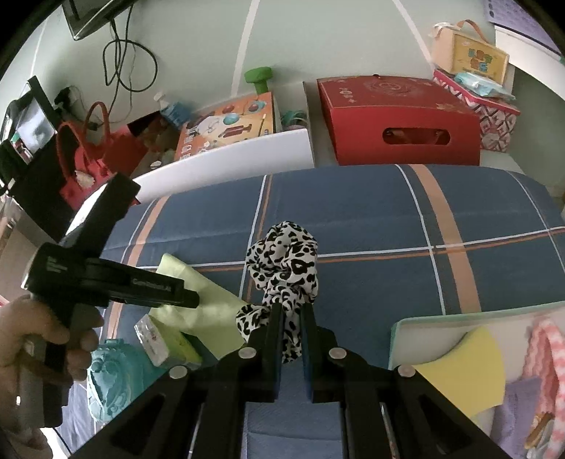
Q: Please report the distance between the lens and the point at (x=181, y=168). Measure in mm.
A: 378 millimeters
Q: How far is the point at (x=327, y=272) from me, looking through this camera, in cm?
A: 21.4 centimeters
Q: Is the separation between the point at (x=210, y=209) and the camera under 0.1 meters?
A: nope
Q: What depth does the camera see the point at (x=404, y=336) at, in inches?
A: 5.5 inches
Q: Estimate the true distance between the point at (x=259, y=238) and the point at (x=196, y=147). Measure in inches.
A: 11.7 inches
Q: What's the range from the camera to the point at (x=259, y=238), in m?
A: 0.259 meters
